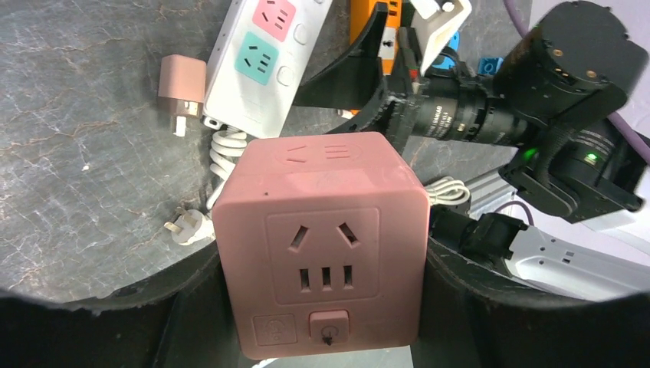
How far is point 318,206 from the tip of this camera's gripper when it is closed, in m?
0.06

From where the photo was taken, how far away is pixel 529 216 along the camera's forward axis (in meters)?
0.76

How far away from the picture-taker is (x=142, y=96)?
267 mm

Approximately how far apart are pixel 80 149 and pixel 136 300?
0.808ft

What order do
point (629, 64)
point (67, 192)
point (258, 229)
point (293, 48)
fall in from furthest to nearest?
point (293, 48)
point (67, 192)
point (629, 64)
point (258, 229)

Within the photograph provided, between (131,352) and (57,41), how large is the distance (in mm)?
264

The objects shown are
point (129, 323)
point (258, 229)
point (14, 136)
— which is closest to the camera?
point (129, 323)

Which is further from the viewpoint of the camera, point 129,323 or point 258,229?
point 258,229

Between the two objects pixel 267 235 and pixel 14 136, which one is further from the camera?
pixel 14 136

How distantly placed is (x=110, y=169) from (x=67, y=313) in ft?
0.88

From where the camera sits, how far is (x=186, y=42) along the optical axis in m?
0.28

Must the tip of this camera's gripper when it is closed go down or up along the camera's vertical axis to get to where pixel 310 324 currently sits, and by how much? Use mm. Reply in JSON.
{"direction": "down", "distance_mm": 24}

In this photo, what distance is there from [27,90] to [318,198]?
0.25 metres

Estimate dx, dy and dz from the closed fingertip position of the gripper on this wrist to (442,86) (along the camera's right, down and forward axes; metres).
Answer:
(0.087, -0.093, 0.101)

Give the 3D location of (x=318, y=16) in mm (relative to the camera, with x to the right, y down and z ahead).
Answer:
(-11, -159, 312)

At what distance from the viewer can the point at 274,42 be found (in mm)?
292

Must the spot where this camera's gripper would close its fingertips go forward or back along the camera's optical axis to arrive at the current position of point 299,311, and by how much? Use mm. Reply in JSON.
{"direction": "back", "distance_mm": 51}

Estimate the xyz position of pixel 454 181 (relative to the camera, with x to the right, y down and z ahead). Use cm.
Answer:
(21.0, -0.6, 55.8)

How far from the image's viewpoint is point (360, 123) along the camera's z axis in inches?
8.80

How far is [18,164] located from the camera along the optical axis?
0.23 metres

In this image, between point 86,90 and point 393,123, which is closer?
point 393,123

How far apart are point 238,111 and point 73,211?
5.96 inches

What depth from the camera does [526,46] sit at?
0.21m

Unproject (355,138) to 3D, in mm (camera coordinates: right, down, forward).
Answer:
(10, -18, 130)

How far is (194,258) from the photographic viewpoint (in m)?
0.10

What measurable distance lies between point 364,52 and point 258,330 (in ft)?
0.84

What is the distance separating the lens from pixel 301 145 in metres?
0.12
